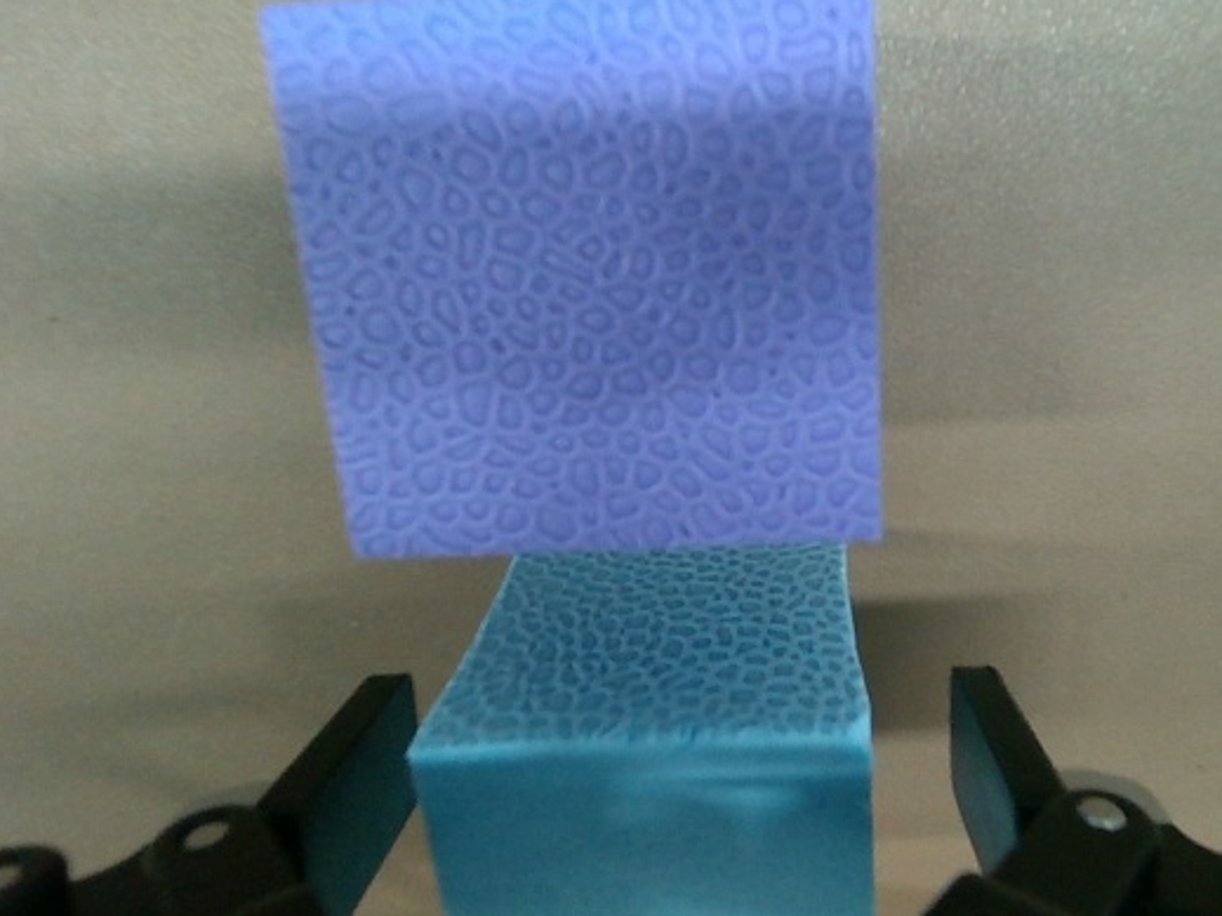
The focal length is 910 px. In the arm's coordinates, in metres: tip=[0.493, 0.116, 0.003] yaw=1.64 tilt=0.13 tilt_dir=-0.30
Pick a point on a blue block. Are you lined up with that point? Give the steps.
Blue block: pixel (648, 745)
Going straight down, the gripper lands at: (687, 700)
Gap right in the image ≈ 0.001 m
Gap up in the image ≈ 0.026 m (measured parallel to the ground, though from here the point appears below the landing spot)
Image right, in the arm's axes = (cos(yaw), sin(yaw)) = (cos(1.64), sin(1.64)) = (-0.069, 0.998)
Image up, in the arm's axes = (-sin(yaw), cos(yaw)) = (-0.998, -0.069)
Move = gap right × image right + gap up × image up = 0.001 × (-0.069, 0.998) + 0.026 × (-0.998, -0.069) = (-0.026, -0.001) m
Goal = tip + move = (0.493, 0.116) + (-0.026, -0.001) = (0.467, 0.115) m
Distance to move = √((-0.026)² + (-0.001)²) = 0.026 m
Lined up (within 0.02 m)? 0.026 ≥ 0.02, so no
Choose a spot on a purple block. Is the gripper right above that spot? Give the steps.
Purple block: pixel (578, 271)
Going straight down, the gripper lands at: (687, 700)
Gap right in the image ≈ -0.004 m
Gap up in the image ≈ 0.084 m
Image right, in the arm's axes = (cos(yaw), sin(yaw)) = (cos(1.64), sin(1.64)) = (-0.069, 0.998)
Image up, in the arm's axes = (-sin(yaw), cos(yaw)) = (-0.998, -0.069)
Move = gap right × image right + gap up × image up = -0.004 × (-0.069, 0.998) + 0.084 × (-0.998, -0.069) = (-0.084, -0.010) m
Goal = tip + move = (0.493, 0.116) + (-0.084, -0.010) = (0.409, 0.106) m
Distance to move = √((-0.084)² + (-0.010)²) = 0.085 m
Lined up (within 0.02 m)? 0.085 ≥ 0.02, so no
